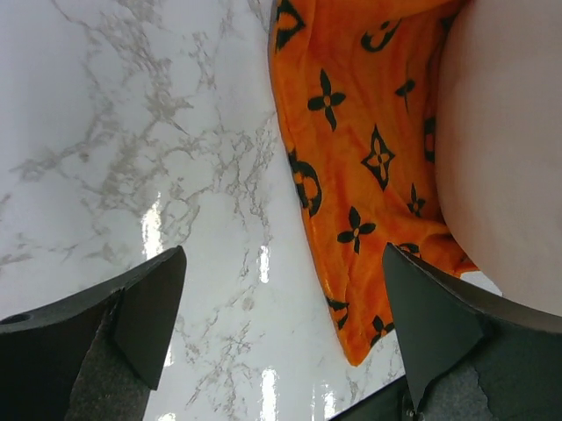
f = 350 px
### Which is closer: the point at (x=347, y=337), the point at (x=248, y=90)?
point at (x=248, y=90)

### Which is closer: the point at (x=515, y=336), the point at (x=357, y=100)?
point at (x=515, y=336)

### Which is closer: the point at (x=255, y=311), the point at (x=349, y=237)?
point at (x=255, y=311)

